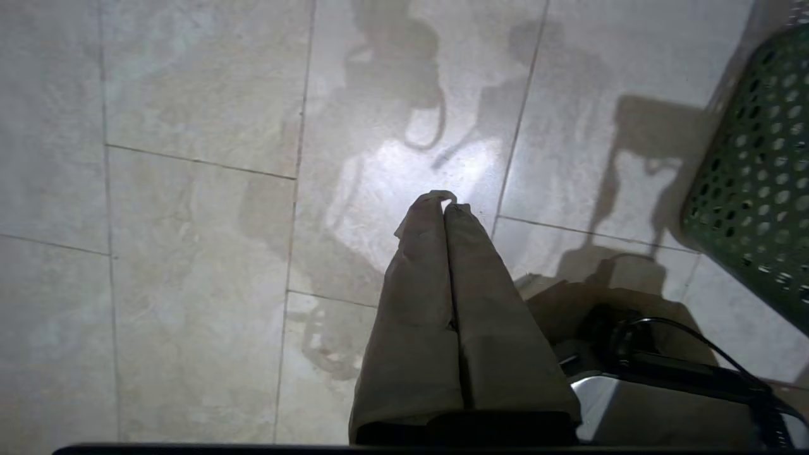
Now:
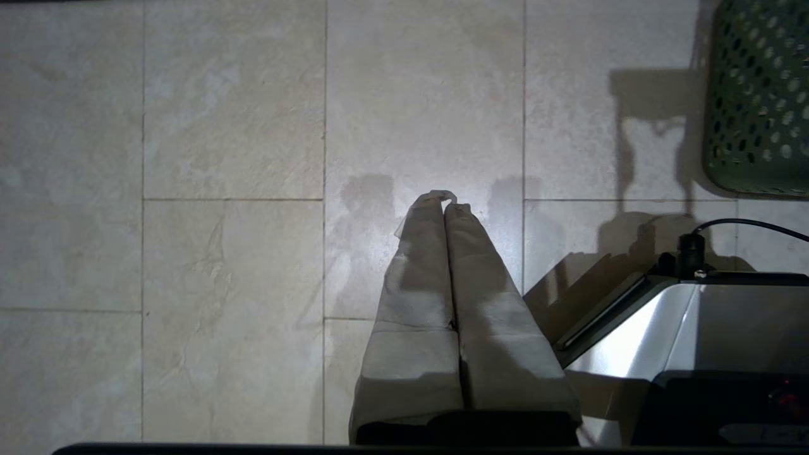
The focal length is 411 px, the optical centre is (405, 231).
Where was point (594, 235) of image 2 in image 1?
[556, 261]
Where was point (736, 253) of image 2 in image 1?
[681, 299]
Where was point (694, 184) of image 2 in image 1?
[665, 231]
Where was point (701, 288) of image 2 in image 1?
[618, 383]
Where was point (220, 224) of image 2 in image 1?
[189, 185]
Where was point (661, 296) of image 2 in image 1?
[583, 382]
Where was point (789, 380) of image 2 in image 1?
out of view
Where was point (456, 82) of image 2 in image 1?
[453, 78]
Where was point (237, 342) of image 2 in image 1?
[204, 297]
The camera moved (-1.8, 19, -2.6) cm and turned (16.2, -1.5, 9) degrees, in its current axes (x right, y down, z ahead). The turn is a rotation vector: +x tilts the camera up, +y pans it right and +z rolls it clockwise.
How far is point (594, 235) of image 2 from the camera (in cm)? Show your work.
In image 1: (556, 261)
Lens distortion: small
Corrected for the turn = (556, 261) rotated by (-16.2, 1.5, -9) degrees = (590, 357)
Parallax in y = 357 − 235 = 122 px
Pixels from centre = 357 − 231 = 126 px
Depth = (focal length × move down − pixels from centre × move ahead) / parallax = (411 × 19 − 126 × (-2.6)) / 122 = (7809 − (-327.6)) / 122 = 8136.6 / 122 = 66.7 cm
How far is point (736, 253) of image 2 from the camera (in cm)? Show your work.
In image 1: (681, 299)
Lens distortion: small
Corrected for the turn = (681, 299) rotated by (-16.2, 1.5, -9) degrees = (737, 378)
Parallax in y = 378 − 253 = 125 px
Pixels from centre = 378 − 231 = 147 px
Depth = (focal length × move down − pixels from centre × move ahead) / parallax = (411 × 19 − 147 × (-2.6)) / 125 = (7809 − (-382.2)) / 125 = 8191.2 / 125 = 65.5 cm
